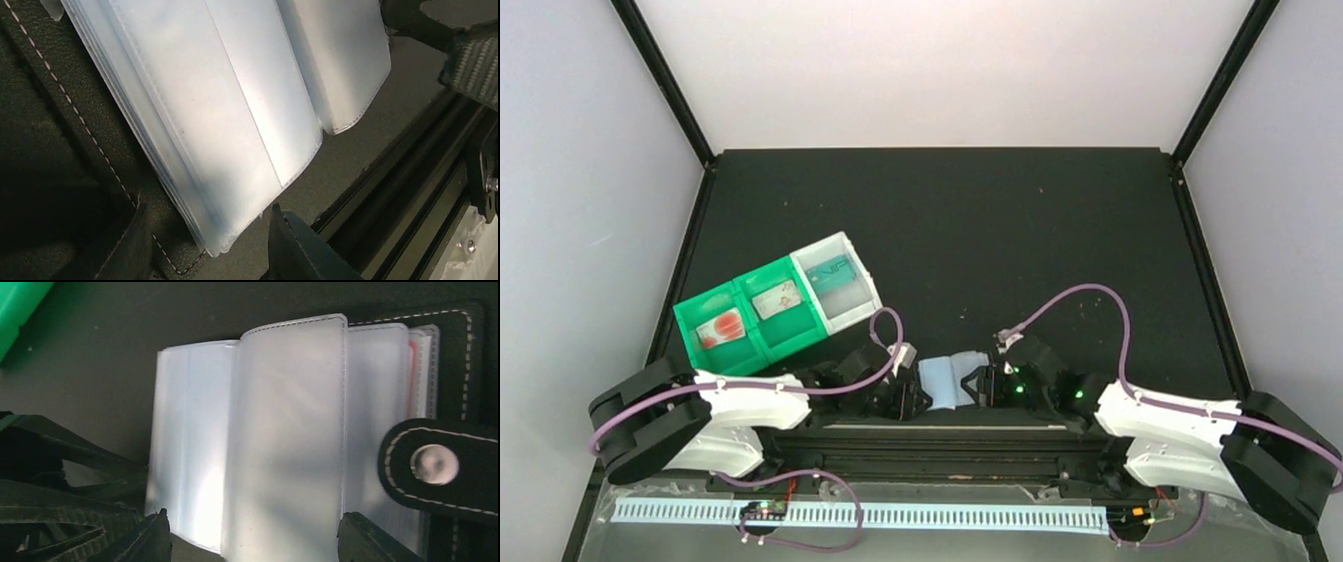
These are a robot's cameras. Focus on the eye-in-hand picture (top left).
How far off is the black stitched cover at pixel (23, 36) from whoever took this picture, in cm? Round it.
It's about 8 cm away.
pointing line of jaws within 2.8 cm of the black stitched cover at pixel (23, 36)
No
